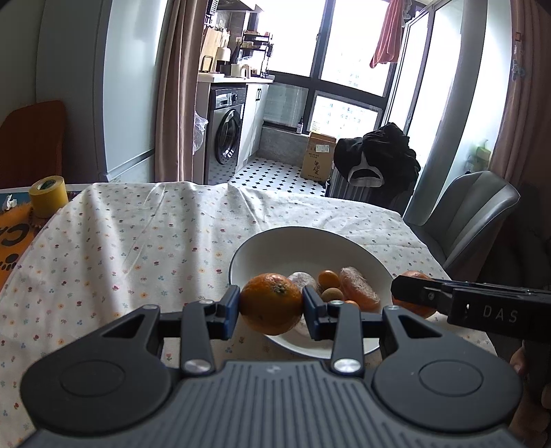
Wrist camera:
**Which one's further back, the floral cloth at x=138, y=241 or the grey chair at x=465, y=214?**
grey chair

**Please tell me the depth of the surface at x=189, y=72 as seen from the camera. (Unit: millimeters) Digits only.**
1020

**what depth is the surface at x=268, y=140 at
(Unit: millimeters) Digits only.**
2790

